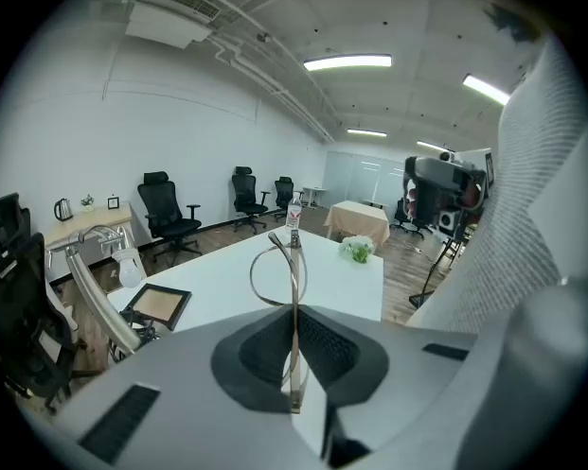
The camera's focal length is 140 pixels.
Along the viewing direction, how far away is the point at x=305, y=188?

The camera is 486.4cm from the point at x=305, y=188.

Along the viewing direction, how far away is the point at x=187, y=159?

The camera is 167.7cm from the point at x=187, y=159.

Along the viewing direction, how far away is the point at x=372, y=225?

The camera is 174.1cm from the point at x=372, y=225.

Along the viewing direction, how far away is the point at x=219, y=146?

The camera is 201.0cm from the point at x=219, y=146.

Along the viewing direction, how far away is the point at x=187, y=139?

The camera is 153.8cm from the point at x=187, y=139.

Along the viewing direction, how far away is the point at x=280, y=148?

The camera is 325.4cm from the point at x=280, y=148.

